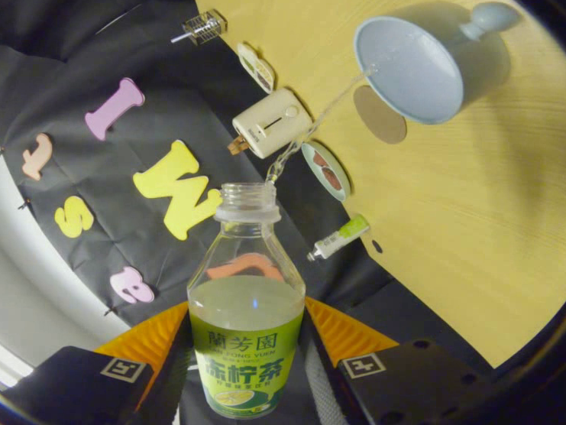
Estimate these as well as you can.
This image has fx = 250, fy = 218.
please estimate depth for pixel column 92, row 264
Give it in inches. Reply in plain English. Pixel column 92, row 264 has a depth from the camera of 36.4 inches.
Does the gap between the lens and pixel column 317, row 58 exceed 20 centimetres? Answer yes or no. Yes.
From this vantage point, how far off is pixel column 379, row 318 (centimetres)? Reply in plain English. Pixel column 379, row 318 lies at roughly 85.8 centimetres from the camera.
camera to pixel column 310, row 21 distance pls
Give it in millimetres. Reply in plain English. The camera sees pixel column 310, row 21 at a depth of 264 millimetres.
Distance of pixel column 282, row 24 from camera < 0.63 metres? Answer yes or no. Yes.
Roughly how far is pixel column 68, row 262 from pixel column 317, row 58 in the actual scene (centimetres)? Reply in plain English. The direct distance between pixel column 68, row 262 and pixel column 317, row 58 works out to 145.0 centimetres.
